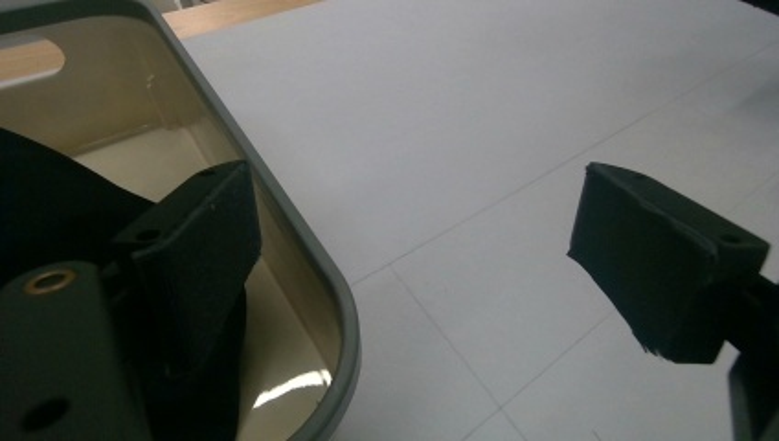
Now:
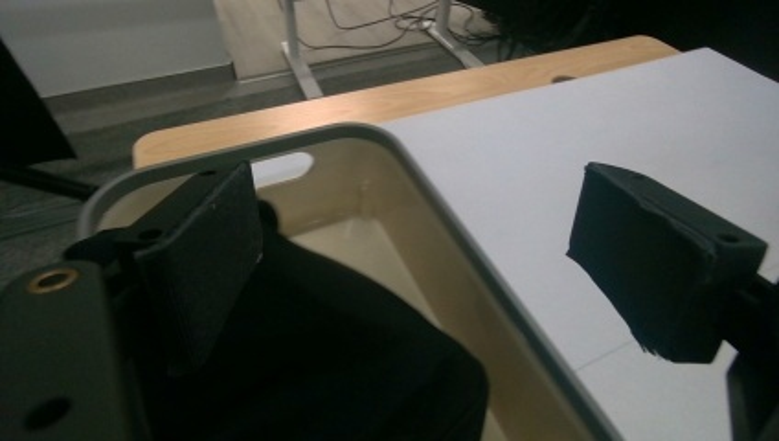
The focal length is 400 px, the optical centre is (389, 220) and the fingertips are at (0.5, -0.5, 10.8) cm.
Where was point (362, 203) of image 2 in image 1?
[157, 107]
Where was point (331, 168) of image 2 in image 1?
[100, 60]
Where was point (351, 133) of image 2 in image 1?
[106, 8]
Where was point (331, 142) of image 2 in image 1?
[76, 22]
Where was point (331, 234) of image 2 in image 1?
[128, 151]
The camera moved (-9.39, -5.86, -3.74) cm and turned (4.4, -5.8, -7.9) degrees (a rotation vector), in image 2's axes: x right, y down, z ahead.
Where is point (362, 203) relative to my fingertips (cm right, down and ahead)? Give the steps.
In image 1: (157, 107)
Lens distortion: small
Corrected for the turn = (157, 107) rotated by (-4.4, 5.8, 7.9) degrees = (226, 118)
Shift in x = 226 - 362 = -136 px
Pixels from centre = 226 - 389 = -163 px
Depth = (focal length × move right - pixels from centre × move ahead) / shift = (400 × (-9.39) - (-163) × (-3.74)) / (-136) = (-3756 - 609.62) / (-136) = -4365.62 / (-136) = 32.1 cm
Right of the camera = (x - centre x) × depth / focal length = (362 - 389) × 32.1 / 400 = -2.2 cm
Down from the camera = (y - centre y) × depth / focal length = (203 - 220) × 32.1 / 400 = -1.4 cm
Offset = (right, down, depth) - fingertips = (-2.2, -1.4, 32.1) - (0.5, -0.5, 10.8) = (-2.7, -0.9, 21.3) cm
Between the fingers? no
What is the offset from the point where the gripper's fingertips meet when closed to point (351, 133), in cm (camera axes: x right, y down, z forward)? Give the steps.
In image 1: (106, 8)
Lens distortion: small
Corrected for the turn = (106, 8) rotated by (-4.4, 5.8, 7.9) degrees = (198, 26)
Shift in x = 198 - 351 = -153 px
Pixels from centre = 198 - 389 = -191 px
Depth = (focal length × move right - pixels from centre × move ahead) / shift = (400 × (-9.39) - (-191) × (-3.74)) / (-153) = (-3756 - 714.34) / (-153) = -4470.34 / (-153) = 29.2 cm
Right of the camera = (x - centre x) × depth / focal length = (351 - 389) × 29.2 / 400 = -2.8 cm
Down from the camera = (y - centre y) × depth / focal length = (133 - 220) × 29.2 / 400 = -6.4 cm
Offset = (right, down, depth) - fingertips = (-2.8, -6.4, 29.2) - (0.5, -0.5, 10.8) = (-3.3, -5.9, 18.4) cm
Between the fingers? no
